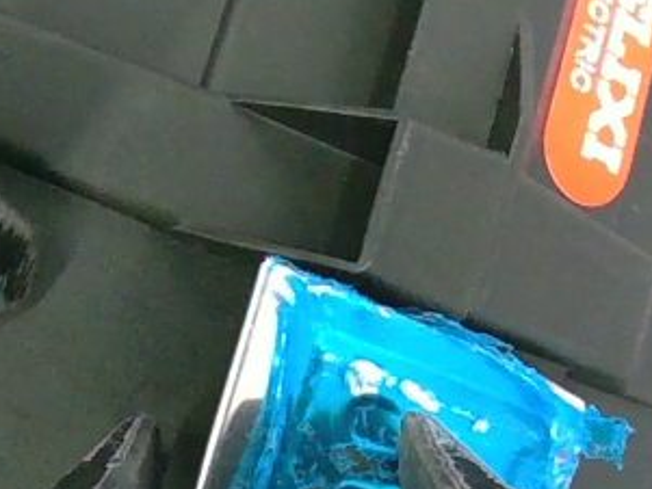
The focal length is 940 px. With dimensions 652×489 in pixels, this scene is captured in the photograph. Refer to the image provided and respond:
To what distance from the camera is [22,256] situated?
0.150 metres

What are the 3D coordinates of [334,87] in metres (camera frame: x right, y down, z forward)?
(0.002, -0.029, 0.181)

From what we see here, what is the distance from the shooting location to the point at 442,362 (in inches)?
6.12

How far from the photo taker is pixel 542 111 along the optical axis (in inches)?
7.41

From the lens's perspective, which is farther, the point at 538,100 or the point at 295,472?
the point at 538,100

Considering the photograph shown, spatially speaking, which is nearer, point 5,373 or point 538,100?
point 5,373

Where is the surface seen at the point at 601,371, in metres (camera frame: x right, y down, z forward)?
(0.054, 0.025, 0.183)

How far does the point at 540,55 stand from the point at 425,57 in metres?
0.027

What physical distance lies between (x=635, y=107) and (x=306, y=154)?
7.9 cm

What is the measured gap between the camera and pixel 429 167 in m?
0.159

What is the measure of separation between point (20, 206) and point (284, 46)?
58mm

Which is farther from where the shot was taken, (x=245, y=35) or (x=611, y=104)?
(x=611, y=104)

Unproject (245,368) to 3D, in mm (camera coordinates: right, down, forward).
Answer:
(-12, 19, 137)

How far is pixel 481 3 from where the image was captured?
176 mm

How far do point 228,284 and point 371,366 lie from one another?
3.5 cm

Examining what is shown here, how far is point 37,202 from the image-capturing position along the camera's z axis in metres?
0.157

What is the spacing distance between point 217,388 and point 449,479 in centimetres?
6.6

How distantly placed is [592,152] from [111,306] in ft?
0.341

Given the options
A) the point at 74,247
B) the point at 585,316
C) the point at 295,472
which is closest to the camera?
the point at 295,472

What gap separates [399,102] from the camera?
167mm

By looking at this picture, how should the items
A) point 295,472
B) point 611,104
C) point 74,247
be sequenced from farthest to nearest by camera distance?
point 611,104
point 74,247
point 295,472

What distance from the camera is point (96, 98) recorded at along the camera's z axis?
0.526 ft

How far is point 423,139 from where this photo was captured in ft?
0.519
